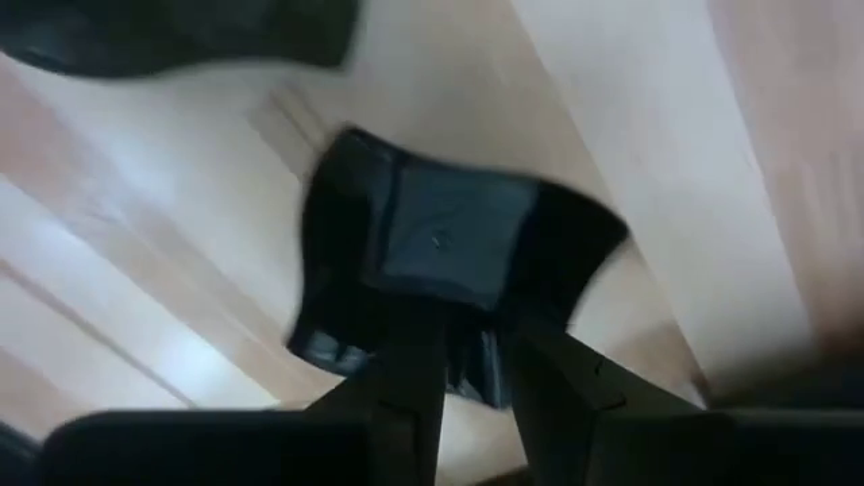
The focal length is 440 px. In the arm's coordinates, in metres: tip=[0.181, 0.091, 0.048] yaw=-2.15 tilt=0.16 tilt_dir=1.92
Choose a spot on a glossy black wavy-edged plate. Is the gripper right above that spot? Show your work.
Glossy black wavy-edged plate: pixel (475, 247)
Where the gripper would land: (476, 234)
Offset right in the image ≈ 0.001 m
Offset up in the image ≈ -0.004 m
Image right, in the arm's axes = (cos(yaw), sin(yaw)) = (cos(-2.15), sin(-2.15)) = (-0.547, -0.837)
Image up, in the arm's axes = (-sin(yaw), cos(yaw)) = (0.837, -0.547)
Move = offset right × image right + offset up × image up = 0.001 × (-0.547, -0.837) + (-0.004) × (0.837, -0.547) = (-0.004, 0.001) m
Target = tip + move = (0.181, 0.091) + (-0.004, 0.001) = (0.177, 0.092) m
Length of the move = √((-0.004)² + 0.001²) = 0.004 m
Lined up (within 0.02 m)? 0.004 < 0.02, so yes
